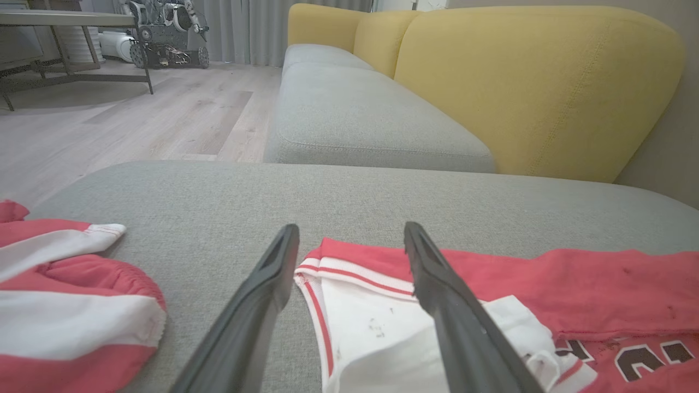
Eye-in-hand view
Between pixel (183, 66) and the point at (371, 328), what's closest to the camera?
The point at (371, 328)
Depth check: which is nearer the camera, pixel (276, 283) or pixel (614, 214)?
Pixel (276, 283)
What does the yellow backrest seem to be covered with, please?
It seems to be covered with fabric upholstery.
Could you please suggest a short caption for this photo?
Gripper reaching towards red and white clothing
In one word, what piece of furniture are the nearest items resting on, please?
Sofa
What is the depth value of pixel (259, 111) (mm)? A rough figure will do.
1764 mm
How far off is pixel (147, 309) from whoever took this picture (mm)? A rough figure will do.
131 mm
